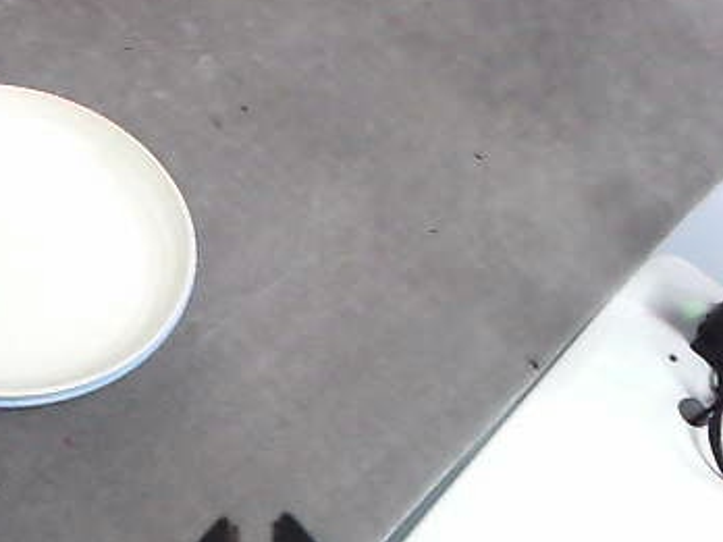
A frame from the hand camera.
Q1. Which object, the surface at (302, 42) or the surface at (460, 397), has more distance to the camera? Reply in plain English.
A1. Of the surface at (302, 42) and the surface at (460, 397), the one farther from the camera is the surface at (302, 42).

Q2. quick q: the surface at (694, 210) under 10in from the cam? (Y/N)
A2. N.

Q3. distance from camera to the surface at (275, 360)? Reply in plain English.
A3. The distance from the camera to the surface at (275, 360) comes out to 20.6in.

